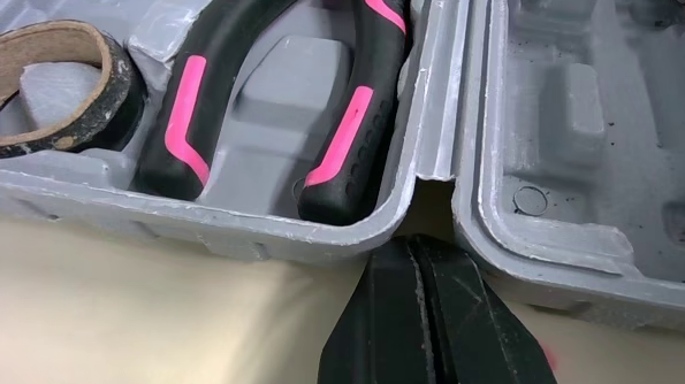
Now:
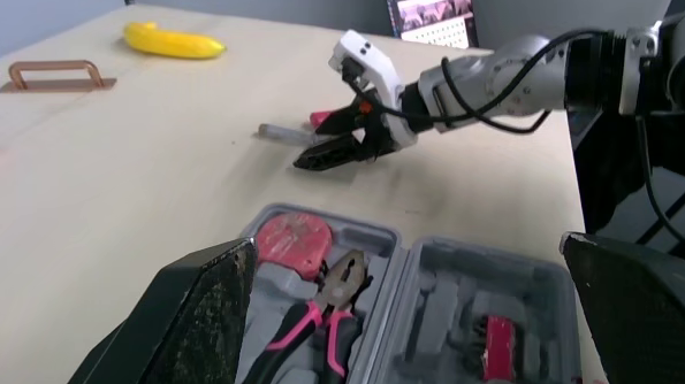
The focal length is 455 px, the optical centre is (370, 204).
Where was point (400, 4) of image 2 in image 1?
out of view
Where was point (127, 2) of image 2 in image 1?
out of view
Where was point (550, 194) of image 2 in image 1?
out of view
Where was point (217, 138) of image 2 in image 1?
out of view
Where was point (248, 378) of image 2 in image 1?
[186, 42]
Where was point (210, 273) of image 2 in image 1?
on the gripper
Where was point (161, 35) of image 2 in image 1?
out of view
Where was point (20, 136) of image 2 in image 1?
out of view
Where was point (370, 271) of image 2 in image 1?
out of view
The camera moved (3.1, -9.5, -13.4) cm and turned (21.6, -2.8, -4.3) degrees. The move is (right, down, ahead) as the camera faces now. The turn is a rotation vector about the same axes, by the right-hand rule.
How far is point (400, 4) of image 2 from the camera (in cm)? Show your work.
Same point in image 1: out of view, so can't triangulate
Depth: about 97.8 cm
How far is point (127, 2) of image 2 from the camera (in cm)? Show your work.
Same point in image 1: out of view, so can't triangulate
Depth: about 88.7 cm
